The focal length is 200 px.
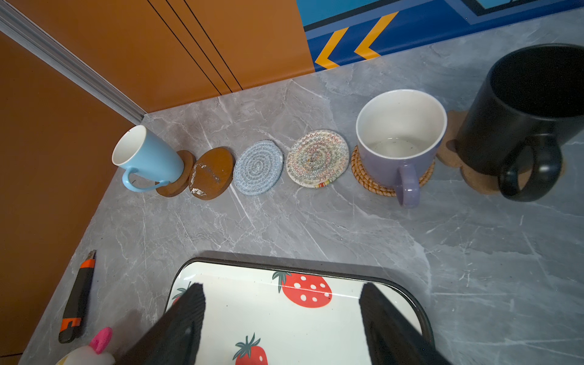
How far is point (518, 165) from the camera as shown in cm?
21.3

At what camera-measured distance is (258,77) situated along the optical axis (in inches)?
20.24

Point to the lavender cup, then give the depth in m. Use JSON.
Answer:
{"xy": [399, 148], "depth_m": 0.292}

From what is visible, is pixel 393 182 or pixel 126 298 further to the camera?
pixel 126 298

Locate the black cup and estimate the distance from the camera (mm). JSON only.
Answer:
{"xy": [521, 120], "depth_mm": 174}

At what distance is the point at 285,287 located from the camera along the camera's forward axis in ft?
0.914

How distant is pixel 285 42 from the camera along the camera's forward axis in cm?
43.0

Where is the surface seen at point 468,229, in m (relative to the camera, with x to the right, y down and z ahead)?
(0.210, 0.057, 0.234)

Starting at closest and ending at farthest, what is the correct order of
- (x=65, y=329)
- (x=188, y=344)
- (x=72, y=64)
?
1. (x=188, y=344)
2. (x=65, y=329)
3. (x=72, y=64)

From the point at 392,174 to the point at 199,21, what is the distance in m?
0.457

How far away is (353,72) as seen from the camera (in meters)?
0.404

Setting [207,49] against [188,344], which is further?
[207,49]

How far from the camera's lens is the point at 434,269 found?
231 mm

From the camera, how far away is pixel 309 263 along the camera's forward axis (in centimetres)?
28.4

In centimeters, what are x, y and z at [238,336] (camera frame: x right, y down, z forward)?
(-6.3, 20.2, 27.6)

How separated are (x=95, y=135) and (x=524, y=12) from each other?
97.8 cm

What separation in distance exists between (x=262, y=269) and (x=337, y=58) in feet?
1.370

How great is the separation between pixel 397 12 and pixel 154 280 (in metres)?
0.619

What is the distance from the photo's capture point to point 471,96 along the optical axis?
11.69 inches
